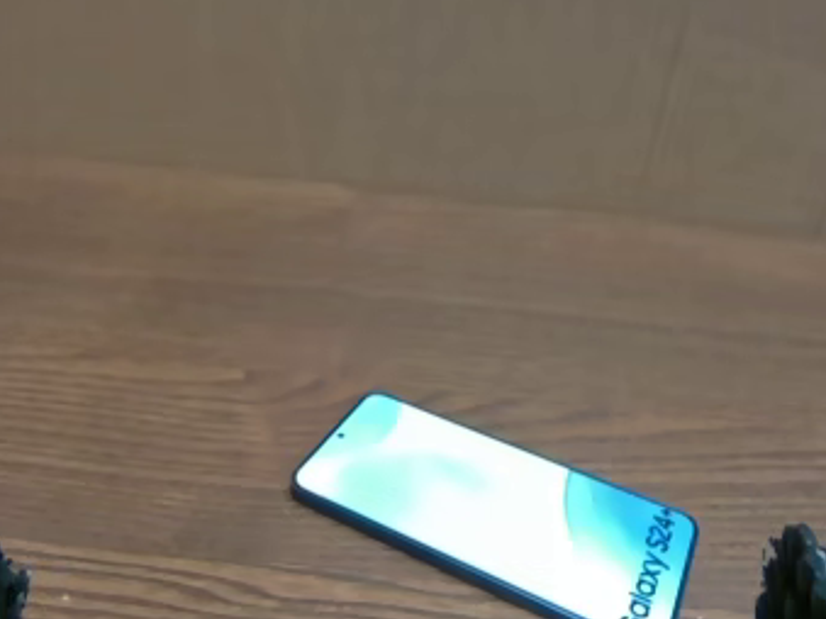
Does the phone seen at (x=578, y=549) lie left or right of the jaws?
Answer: Looks like right.
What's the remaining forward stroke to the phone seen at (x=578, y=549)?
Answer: Estimated 16.6 centimetres.
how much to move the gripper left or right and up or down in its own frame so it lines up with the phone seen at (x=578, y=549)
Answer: It's 7.1 centimetres right and 15.4 centimetres down in the gripper's frame.
